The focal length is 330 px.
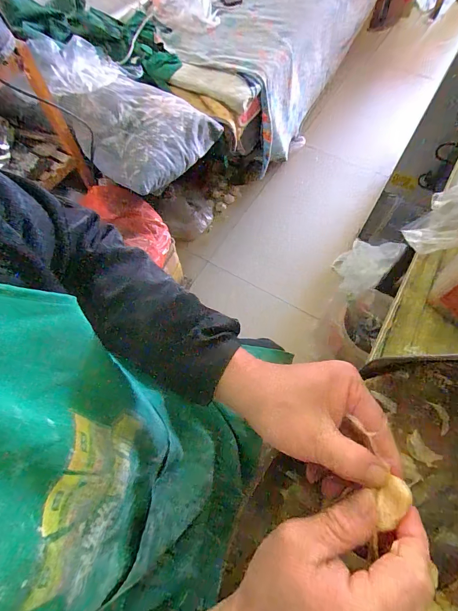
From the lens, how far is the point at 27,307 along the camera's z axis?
23.4 cm

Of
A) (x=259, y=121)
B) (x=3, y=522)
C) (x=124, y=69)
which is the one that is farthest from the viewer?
(x=259, y=121)

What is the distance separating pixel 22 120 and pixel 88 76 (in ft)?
0.704

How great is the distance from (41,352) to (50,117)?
0.883 metres

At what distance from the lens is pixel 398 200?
110.6 centimetres

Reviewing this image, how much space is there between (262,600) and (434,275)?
0.430 metres

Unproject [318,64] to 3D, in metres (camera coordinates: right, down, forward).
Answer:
(0.406, -1.092, 1.478)

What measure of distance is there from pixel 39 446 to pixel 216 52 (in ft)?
4.298

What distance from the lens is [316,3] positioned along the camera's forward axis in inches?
50.58

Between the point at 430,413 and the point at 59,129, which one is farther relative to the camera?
the point at 59,129

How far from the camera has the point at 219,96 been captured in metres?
1.039

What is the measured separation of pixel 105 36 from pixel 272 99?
22.95 inches

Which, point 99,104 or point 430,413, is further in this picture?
point 99,104

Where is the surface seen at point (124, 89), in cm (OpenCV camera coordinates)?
(-30.4, -62.9, 94.9)

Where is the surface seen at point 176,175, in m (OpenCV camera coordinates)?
(-0.144, -0.360, 0.899)

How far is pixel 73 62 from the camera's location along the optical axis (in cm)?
87.6

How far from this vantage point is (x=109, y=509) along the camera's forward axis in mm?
329

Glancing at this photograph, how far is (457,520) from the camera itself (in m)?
0.271

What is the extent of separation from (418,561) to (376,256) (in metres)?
1.181

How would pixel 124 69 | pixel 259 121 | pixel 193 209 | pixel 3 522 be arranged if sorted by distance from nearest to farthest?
pixel 3 522 → pixel 124 69 → pixel 259 121 → pixel 193 209

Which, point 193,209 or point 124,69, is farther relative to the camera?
point 193,209

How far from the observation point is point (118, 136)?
895 mm

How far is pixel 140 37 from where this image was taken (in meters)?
1.080
